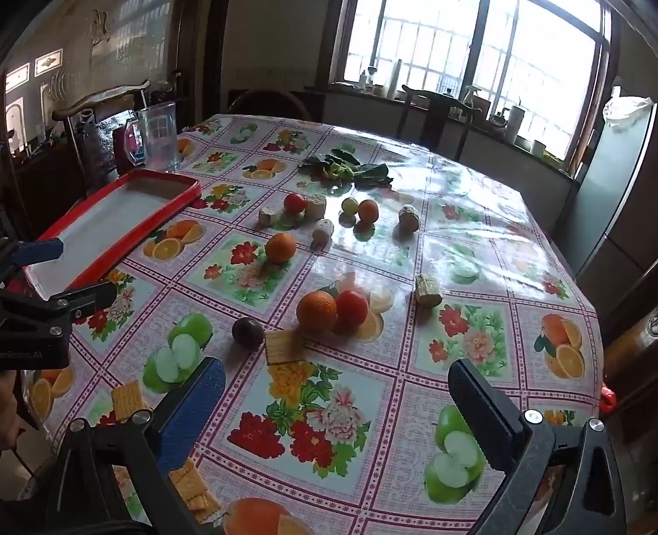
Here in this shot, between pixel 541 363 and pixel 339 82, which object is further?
pixel 339 82

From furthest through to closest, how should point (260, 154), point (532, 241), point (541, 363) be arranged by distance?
point (260, 154) > point (532, 241) > point (541, 363)

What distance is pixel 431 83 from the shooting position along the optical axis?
1349 millimetres

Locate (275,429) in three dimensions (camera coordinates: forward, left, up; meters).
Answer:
(0.169, 0.040, -0.118)

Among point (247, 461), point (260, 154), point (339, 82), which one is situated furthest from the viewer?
point (339, 82)

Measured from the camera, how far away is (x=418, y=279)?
0.28 m

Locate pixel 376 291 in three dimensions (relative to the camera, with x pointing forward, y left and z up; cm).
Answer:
(28.9, -5.2, -2.6)

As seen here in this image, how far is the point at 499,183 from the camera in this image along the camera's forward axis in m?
0.56

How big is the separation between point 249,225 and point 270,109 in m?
1.72

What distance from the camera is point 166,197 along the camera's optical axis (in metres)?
0.39

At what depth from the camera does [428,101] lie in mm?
1292

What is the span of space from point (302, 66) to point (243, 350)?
6.200 ft

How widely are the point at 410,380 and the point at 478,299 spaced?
0.462 ft

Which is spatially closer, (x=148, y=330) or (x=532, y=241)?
(x=148, y=330)

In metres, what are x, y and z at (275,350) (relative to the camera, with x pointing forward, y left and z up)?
(0.220, 0.046, -0.071)

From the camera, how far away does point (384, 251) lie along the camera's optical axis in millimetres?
347

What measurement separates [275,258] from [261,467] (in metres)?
0.21

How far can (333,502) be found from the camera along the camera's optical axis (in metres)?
0.13

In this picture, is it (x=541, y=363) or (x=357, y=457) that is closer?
(x=357, y=457)

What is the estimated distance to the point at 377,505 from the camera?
13.0 cm

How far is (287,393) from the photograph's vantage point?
19.3 centimetres

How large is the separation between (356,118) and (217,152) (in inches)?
50.27

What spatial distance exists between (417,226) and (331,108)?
1.55 m
